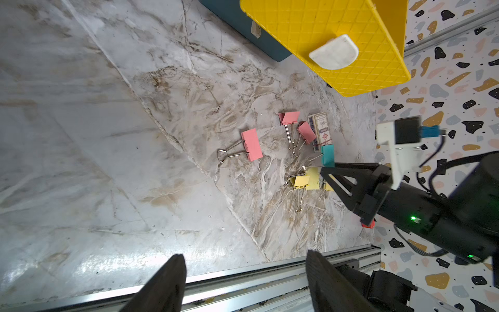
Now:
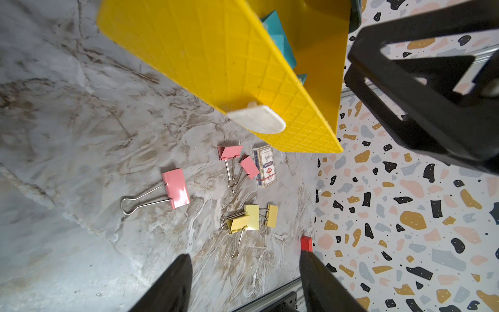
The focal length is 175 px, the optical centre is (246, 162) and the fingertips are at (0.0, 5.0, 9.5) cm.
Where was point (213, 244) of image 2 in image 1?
[280, 196]
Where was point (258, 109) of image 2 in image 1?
[338, 40]
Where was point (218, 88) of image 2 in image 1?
[306, 32]
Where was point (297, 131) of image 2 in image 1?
[365, 64]
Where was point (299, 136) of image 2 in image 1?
[367, 69]
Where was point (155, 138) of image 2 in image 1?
[234, 106]
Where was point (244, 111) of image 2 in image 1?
[325, 46]
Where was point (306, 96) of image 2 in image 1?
[378, 19]
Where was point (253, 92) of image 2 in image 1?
[333, 28]
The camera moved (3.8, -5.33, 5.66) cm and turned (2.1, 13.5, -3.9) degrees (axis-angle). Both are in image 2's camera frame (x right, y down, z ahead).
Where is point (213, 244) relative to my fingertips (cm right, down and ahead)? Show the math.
Same point in image 1: (280, 196)
Lens distortion: small, but non-square pixels can throw off triangulation
Depth by eye ≈ 31.3 cm
Right of the camera ≈ -5.9 cm
Down from the camera ≈ 13.6 cm
From the fingertips = (right, down, depth) − fingertips = (-5.9, 13.6, 31.3) − (0.0, 5.0, 9.5) = (-5.9, 8.6, 21.8) cm
Is that point where the fingertips would close? no
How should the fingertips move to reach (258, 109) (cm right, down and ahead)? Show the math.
Same point in image 1: (338, 40)
Lens distortion: small, but non-square pixels can throw off triangulation
Depth by eye ≈ 10.4 cm
Right of the camera ≈ 0.7 cm
Down from the camera ≈ -2.9 cm
From the fingertips = (right, down, depth) − fingertips = (0.7, -2.9, 10.4) − (0.0, 5.0, 9.5) = (0.7, -7.9, 0.9) cm
Is that point where the fingertips would close? no
